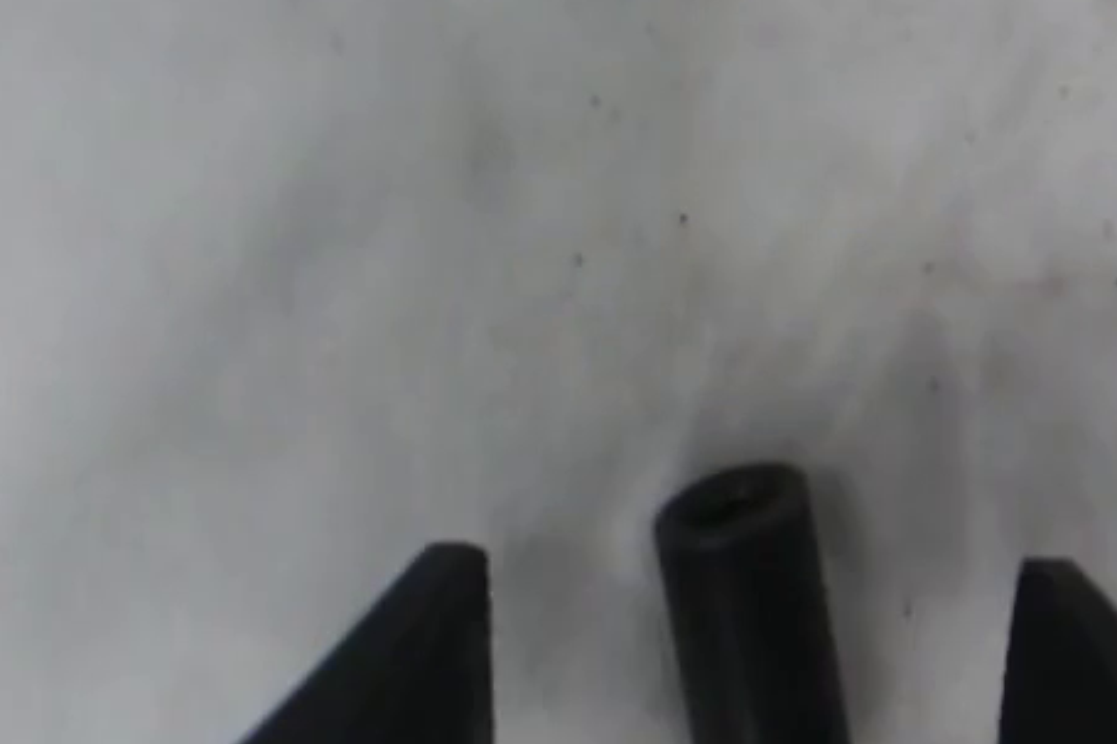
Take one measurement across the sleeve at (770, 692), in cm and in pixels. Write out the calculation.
Physical size ≈ 1.9 cm
Edges: (686, 706), (841, 681)
Size in pixels = √((841 − 686)² + (706 − 681)²) = 157 px
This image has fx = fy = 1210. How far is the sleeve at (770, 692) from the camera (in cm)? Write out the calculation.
Depth = focal length × physical size / size in pixels = 1210 × 1.9 / 157 = 14.6 cm
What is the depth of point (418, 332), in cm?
15.7
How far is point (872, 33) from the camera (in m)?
0.158
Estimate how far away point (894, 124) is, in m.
0.160
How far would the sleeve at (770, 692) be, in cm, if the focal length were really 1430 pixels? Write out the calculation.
Depth = focal length × physical size / size in pixels = 1430 × 1.9 / 157 = 17.3 cm
